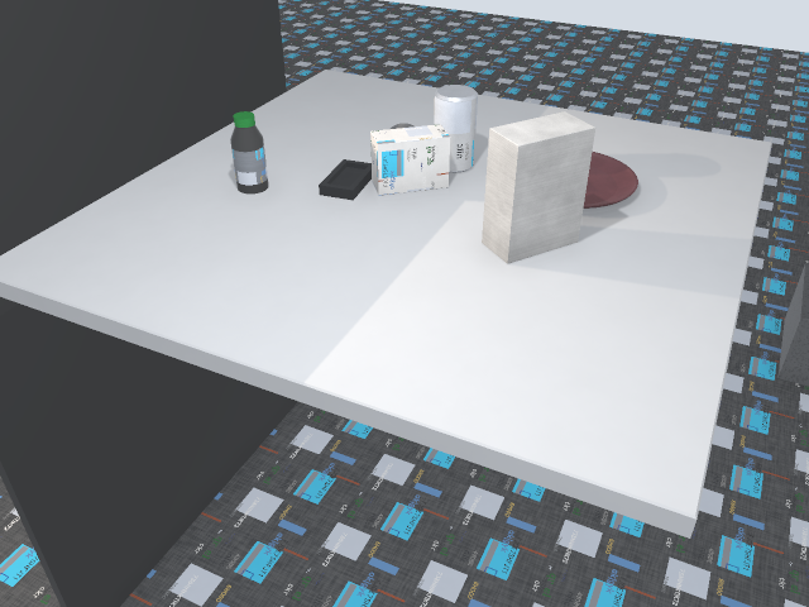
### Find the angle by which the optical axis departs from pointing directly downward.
approx. 55°

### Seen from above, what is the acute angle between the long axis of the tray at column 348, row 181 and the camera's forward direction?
approx. 19°

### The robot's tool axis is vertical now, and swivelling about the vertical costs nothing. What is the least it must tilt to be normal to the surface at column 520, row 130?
approx. 0°

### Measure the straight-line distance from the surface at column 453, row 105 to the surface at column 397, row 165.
approx. 12.5 cm

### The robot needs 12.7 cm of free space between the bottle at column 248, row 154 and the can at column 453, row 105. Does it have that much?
yes

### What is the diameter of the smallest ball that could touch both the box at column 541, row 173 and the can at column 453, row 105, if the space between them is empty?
approx. 19.5 cm

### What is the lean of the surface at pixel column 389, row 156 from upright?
approx. 0°

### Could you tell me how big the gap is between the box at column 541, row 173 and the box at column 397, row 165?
approx. 16.3 cm

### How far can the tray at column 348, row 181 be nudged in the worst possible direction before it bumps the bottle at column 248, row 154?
approx. 8.4 cm

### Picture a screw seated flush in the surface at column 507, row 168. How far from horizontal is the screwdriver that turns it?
approx. 0°

